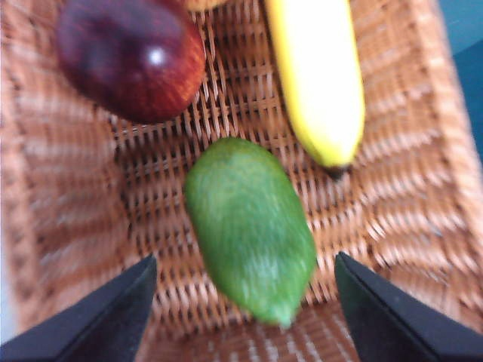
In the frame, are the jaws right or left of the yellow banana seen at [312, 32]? left
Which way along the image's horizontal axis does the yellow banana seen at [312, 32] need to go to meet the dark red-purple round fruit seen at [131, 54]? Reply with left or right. left
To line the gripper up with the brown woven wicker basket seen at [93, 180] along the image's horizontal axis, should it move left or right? left
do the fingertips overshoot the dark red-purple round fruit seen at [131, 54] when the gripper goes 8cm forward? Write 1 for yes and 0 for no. 1
